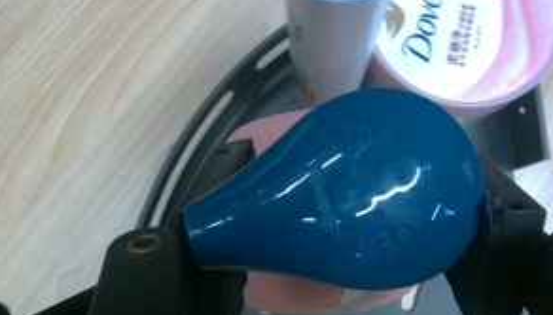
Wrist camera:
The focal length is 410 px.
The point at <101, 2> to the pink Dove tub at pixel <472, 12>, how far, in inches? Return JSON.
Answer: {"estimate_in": 9.3}
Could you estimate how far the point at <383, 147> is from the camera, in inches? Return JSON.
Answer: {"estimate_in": 2.8}
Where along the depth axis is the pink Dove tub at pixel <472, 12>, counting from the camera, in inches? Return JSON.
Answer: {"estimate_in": 7.4}
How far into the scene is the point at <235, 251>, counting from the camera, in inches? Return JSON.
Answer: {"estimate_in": 2.9}
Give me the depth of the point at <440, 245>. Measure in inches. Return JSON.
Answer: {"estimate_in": 2.9}
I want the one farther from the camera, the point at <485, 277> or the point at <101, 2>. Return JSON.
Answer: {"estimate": "point at <101, 2>"}
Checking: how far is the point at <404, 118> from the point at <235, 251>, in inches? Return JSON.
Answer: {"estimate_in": 1.5}
